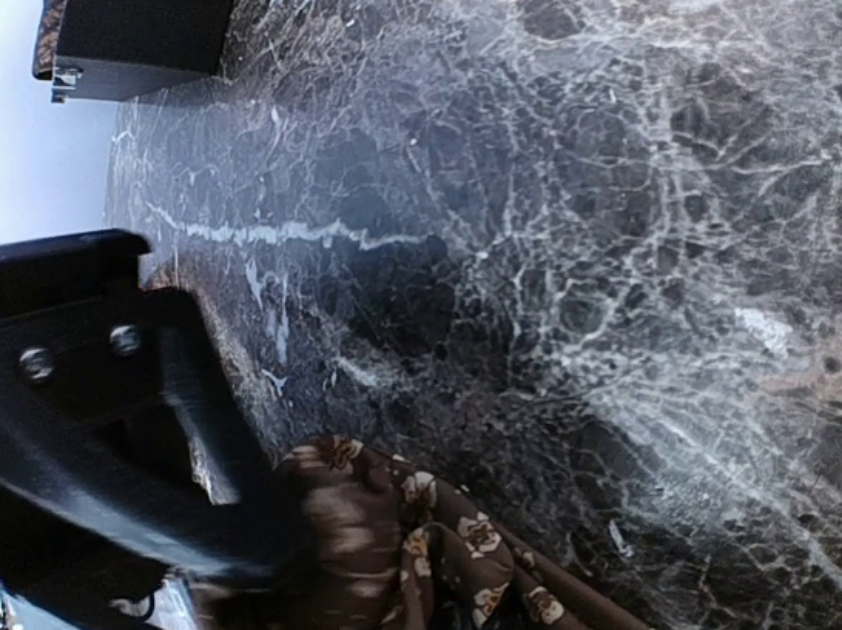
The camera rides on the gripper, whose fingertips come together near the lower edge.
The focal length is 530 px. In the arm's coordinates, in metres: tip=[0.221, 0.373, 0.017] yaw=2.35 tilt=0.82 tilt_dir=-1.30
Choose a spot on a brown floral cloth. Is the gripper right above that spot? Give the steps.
Brown floral cloth: at (397, 529)
Spot straight below the gripper: (474, 620)
Gap right in the picture ~ -0.012 m
Gap up in the picture ~ 0.018 m
Picture right, in the arm's axes = (cos(yaw), sin(yaw)) = (cos(2.35), sin(2.35)) = (-0.703, 0.711)
Picture up, in the arm's axes = (-sin(yaw), cos(yaw)) = (-0.711, -0.703)
Move = gap right * picture right + gap up * picture up = -0.012 * (-0.703, 0.711) + 0.018 * (-0.711, -0.703) = (-0.004, -0.021) m
Goal = tip + move = (0.221, 0.373) + (-0.004, -0.021) = (0.217, 0.352) m
Distance to move = sqrt((-0.004)**2 + (-0.021)**2) = 0.021 m
Lined up (within 0.02 m)? 0.021 >= 0.02, so no
